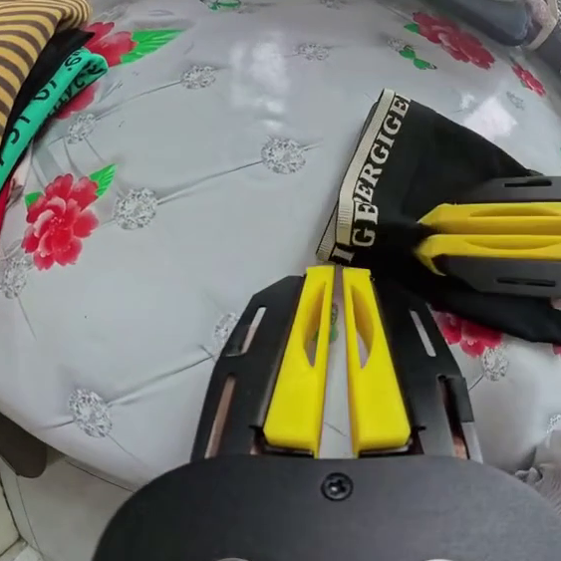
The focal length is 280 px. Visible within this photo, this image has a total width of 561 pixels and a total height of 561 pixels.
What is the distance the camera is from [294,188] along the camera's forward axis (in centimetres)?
18.6

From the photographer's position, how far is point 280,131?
0.20m

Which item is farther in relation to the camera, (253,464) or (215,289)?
(215,289)

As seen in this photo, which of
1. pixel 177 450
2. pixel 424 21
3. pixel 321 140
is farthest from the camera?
pixel 424 21

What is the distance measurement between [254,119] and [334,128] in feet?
0.21

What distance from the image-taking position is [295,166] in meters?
0.19

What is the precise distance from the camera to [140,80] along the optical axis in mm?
200

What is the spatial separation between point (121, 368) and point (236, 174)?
0.469 ft

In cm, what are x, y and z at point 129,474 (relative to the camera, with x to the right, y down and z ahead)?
(-10.2, 12.0, 14.2)

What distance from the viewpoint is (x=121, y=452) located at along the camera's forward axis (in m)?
0.14

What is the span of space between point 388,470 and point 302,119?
0.738 feet

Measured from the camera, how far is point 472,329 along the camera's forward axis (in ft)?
0.56

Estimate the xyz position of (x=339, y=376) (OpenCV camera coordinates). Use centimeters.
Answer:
(3.4, 5.8, 16.3)

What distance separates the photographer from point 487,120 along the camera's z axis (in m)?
0.22

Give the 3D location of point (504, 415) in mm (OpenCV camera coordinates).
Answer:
(164, 108, 153)

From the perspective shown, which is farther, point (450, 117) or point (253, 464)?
point (450, 117)

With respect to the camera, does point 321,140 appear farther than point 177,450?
Yes

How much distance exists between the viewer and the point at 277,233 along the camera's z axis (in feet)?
0.58

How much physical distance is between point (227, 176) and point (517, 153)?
300 millimetres

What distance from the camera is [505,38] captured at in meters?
0.23

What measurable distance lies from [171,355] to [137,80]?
23.1 cm

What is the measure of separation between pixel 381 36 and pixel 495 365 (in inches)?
14.17

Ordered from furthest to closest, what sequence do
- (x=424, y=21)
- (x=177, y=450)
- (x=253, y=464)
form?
(x=424, y=21), (x=177, y=450), (x=253, y=464)
